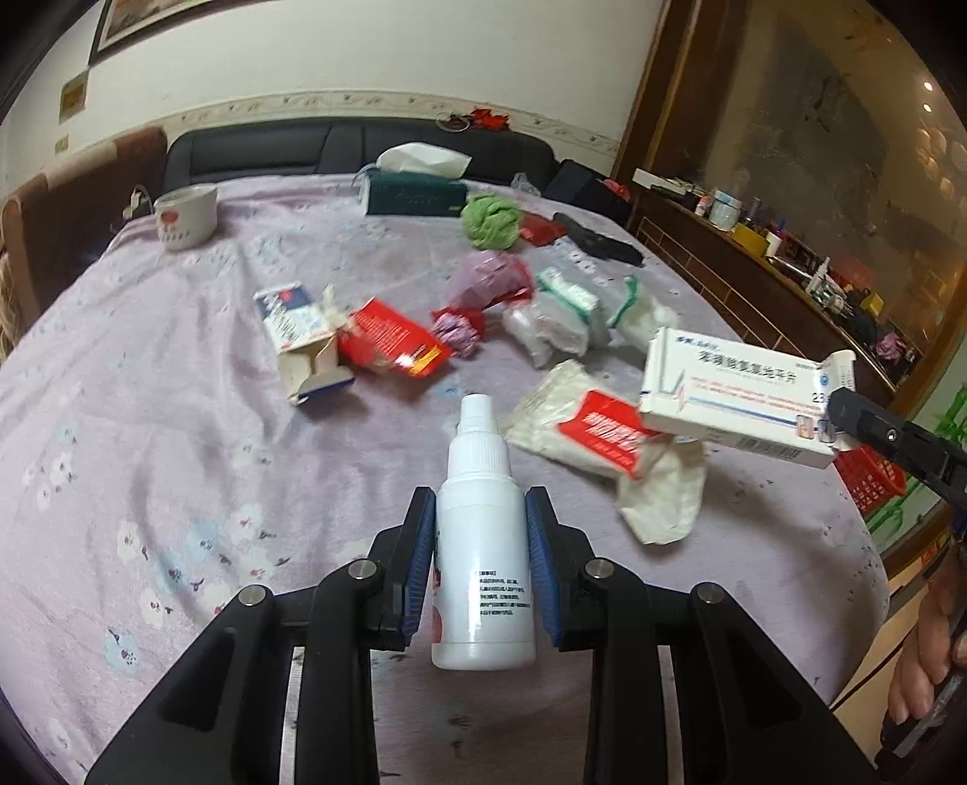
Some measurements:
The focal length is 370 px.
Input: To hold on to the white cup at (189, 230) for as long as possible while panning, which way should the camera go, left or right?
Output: left
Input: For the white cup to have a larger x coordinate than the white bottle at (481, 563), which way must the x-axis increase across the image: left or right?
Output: left
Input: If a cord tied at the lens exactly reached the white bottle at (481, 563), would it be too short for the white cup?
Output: yes
